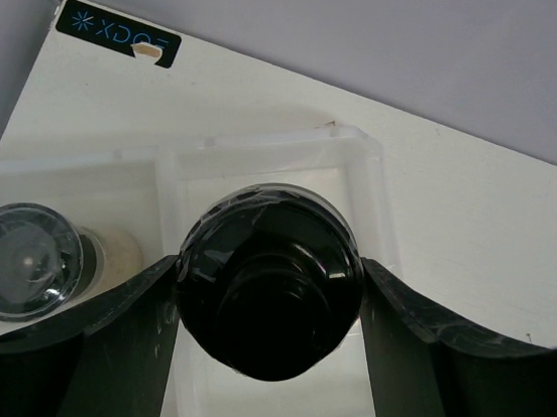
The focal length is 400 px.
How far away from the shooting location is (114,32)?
37.1cm

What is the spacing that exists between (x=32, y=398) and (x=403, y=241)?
1.102ft

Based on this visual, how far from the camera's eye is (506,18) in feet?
0.809

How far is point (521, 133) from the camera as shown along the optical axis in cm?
35.7

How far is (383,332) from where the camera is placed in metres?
0.103

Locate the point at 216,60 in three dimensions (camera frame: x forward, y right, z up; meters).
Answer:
(0.374, -0.058, 0.137)

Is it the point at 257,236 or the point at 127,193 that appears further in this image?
the point at 127,193

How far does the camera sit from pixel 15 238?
0.679 feet

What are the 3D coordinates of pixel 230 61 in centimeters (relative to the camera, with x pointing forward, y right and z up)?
(37.5, -4.5, 13.7)

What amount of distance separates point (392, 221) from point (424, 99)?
11.4 cm

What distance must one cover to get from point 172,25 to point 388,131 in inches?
8.97

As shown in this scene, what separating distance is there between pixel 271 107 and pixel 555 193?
0.945ft

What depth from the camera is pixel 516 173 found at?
380 mm

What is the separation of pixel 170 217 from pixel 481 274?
0.284m

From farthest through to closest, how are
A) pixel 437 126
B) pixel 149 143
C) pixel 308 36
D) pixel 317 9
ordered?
pixel 437 126
pixel 149 143
pixel 308 36
pixel 317 9

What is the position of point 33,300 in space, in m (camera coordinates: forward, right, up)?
(0.204, -0.127, -0.048)

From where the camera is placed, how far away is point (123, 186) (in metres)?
0.331

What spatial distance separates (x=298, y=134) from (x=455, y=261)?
195 mm

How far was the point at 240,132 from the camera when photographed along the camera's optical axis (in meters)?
0.364

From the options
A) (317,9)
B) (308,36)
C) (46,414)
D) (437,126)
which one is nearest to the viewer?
(46,414)

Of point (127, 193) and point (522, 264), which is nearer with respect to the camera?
point (127, 193)

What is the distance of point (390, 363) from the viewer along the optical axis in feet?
0.319

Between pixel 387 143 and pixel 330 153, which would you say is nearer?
pixel 330 153
